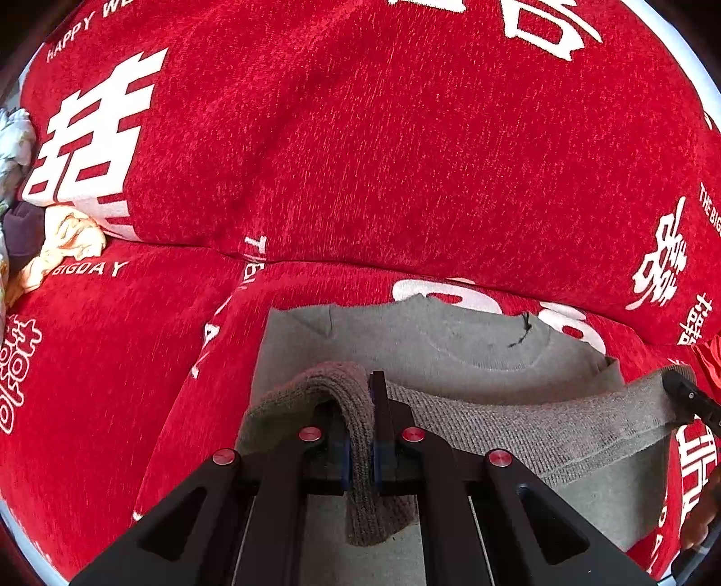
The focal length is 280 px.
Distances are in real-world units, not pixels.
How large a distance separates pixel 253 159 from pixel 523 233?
0.28 m

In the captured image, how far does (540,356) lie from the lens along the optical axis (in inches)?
10.32

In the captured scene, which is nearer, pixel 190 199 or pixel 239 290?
pixel 190 199

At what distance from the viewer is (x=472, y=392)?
0.749 ft

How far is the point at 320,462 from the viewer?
72mm

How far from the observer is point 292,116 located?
7.94 inches

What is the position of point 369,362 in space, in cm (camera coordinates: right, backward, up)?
(0.6, -23.5, -4.7)

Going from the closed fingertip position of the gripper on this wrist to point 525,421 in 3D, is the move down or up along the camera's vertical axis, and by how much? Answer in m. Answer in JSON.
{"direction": "down", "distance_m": 0.033}

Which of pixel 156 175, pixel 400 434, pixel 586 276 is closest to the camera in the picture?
pixel 400 434

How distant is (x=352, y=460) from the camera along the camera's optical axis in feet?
0.26

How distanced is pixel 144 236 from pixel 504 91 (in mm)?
439

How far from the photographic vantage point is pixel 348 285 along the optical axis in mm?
303

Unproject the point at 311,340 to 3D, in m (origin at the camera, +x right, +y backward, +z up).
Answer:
(-0.045, -0.235, -0.028)

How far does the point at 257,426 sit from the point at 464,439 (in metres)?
0.10

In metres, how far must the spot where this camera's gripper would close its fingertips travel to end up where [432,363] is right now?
0.13

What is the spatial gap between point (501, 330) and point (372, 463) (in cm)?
25.9

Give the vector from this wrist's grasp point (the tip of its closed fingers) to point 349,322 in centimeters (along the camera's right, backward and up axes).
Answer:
(-1.2, -13.0, 2.0)

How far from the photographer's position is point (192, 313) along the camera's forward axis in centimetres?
27.3

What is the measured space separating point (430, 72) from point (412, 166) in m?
0.09

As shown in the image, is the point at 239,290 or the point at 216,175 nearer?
the point at 216,175

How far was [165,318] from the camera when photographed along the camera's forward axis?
256 millimetres

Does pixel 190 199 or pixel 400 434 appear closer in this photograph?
pixel 400 434

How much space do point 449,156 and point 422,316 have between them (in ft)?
0.52

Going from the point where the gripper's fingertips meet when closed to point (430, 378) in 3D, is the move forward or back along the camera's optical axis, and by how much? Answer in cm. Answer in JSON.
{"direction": "forward", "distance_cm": 10.3}

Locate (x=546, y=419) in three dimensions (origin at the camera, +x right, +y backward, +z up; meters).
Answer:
(0.115, -0.136, -0.070)

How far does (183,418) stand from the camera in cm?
19.8

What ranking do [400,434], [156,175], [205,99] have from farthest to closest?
1. [156,175]
2. [205,99]
3. [400,434]
